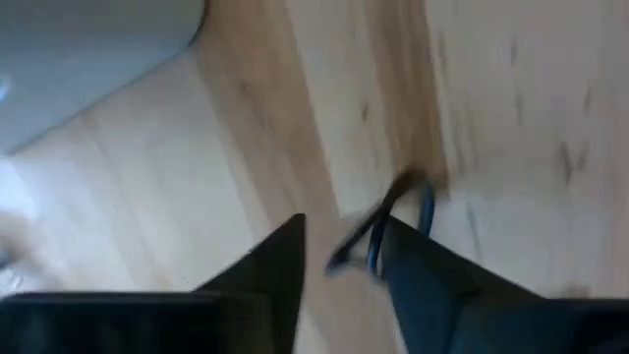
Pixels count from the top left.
* **the surface at (561, 79)/the surface at (150, 108) farther from lens:** the surface at (150, 108)
* **viewer distance to the surface at (125, 168):** 16 cm
* **estimated depth of the surface at (34, 225):** 19 cm
* **the surface at (286, 157) depth estimate:** 13 cm
* **the surface at (286, 157) to the surface at (448, 22) dist:** 8 cm
* **d(the surface at (125, 168), the surface at (34, 225)):** 9 cm
* **the surface at (448, 22)/the surface at (202, 112) farther from lens:** the surface at (202, 112)
